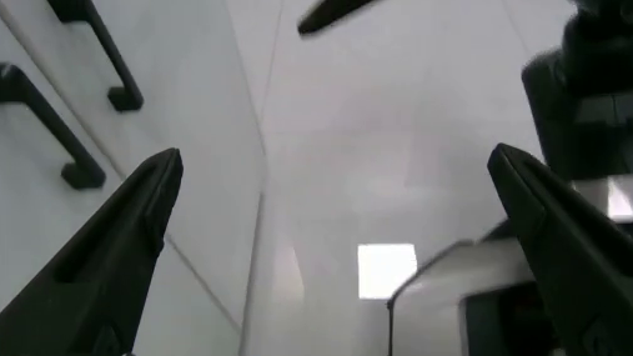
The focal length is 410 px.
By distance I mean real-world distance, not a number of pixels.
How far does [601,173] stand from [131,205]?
463mm

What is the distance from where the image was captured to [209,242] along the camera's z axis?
0.550 meters

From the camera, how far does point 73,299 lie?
3.00 inches

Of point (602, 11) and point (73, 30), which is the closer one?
point (73, 30)

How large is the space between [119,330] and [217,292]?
51.1 cm

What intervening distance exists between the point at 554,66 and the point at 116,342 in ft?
1.748

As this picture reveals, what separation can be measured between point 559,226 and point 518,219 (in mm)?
17

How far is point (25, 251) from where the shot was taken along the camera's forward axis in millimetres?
253

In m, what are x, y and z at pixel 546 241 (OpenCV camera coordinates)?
(0.057, 0.016, 0.102)

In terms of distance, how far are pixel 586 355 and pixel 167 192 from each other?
11.0 cm

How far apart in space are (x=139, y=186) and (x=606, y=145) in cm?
47.6

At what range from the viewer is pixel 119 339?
85 millimetres

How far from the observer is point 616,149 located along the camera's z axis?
1.390ft

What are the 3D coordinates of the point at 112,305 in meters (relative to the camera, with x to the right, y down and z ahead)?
(-0.042, 0.026, 0.082)

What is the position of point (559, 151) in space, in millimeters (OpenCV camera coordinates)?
(265, -29, 449)

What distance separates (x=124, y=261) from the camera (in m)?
0.088

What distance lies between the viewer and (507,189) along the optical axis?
4.68 inches

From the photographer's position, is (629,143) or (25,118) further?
(629,143)

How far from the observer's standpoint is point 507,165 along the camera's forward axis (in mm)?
118

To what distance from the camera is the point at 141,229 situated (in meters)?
0.098

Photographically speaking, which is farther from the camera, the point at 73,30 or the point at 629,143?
the point at 629,143
